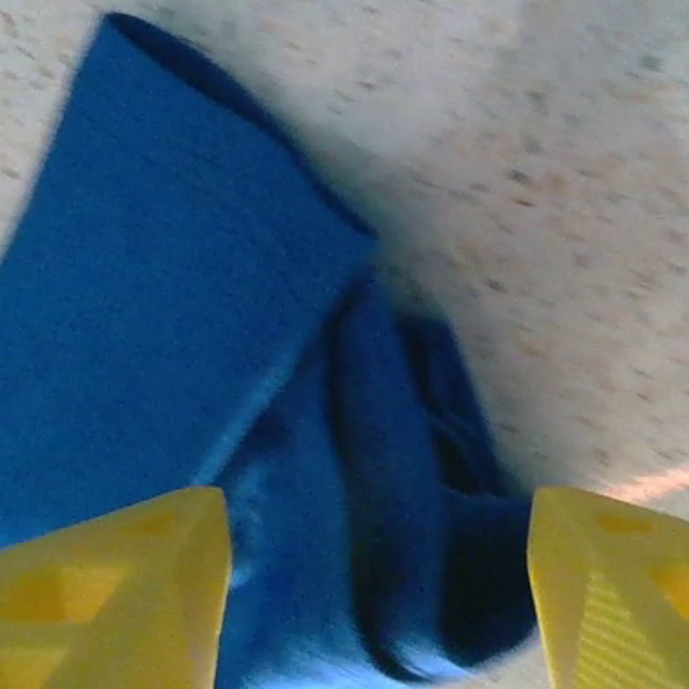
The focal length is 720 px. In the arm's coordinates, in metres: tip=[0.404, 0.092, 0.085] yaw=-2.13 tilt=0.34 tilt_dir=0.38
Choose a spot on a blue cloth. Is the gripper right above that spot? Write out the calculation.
Blue cloth: at (185, 324)
Spot straight below the gripper: (466, 329)
Error right in the picture ≈ -0.058 m
Error up in the picture ≈ 0.004 m
Picture right, in the arm's axes = (cos(yaw), sin(yaw)) = (cos(-2.13), sin(-2.13)) = (-0.531, -0.848)
Picture up, in the arm's axes = (-sin(yaw), cos(yaw)) = (0.848, -0.531)
Move = error right × picture right + error up × picture up = -0.058 × (-0.531, -0.848) + 0.004 × (0.848, -0.531) = (0.034, 0.047) m
New position = tip + move = (0.404, 0.092) + (0.034, 0.047) = (0.438, 0.139) m
Distance to move = √(0.034² + 0.047²) = 0.058 m
Lined up (within 0.02 m)? 0.058 ≥ 0.02, so no
